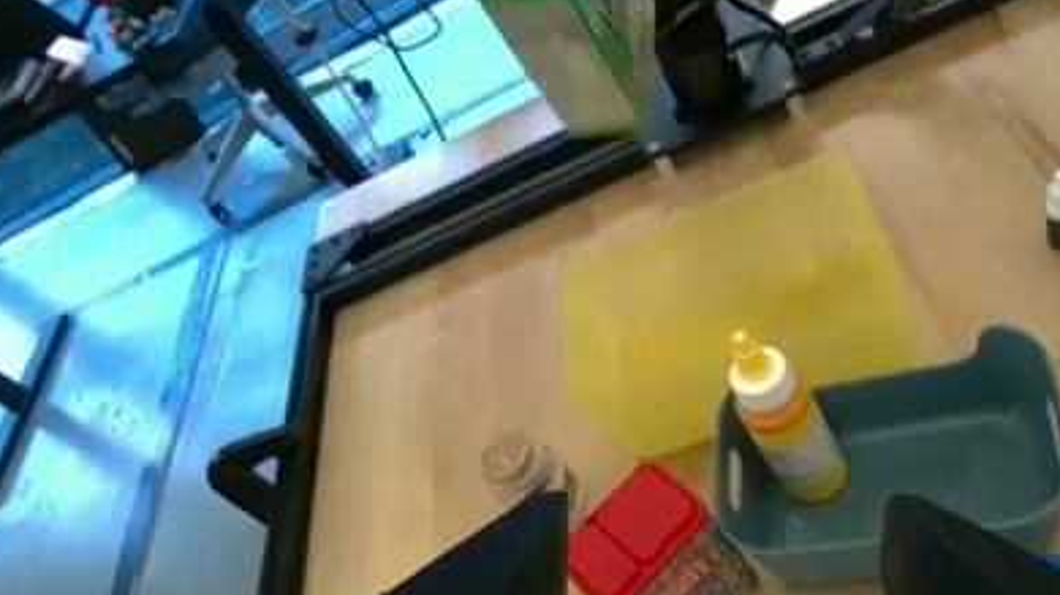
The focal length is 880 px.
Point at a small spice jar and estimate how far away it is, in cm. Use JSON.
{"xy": [520, 465], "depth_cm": 48.0}
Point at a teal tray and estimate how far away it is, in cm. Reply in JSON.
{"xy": [955, 438], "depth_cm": 44.3}
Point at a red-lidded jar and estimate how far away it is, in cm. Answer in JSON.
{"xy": [661, 571], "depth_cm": 38.6}
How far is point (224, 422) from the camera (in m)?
2.282
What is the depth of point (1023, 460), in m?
0.421
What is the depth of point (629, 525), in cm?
39.6
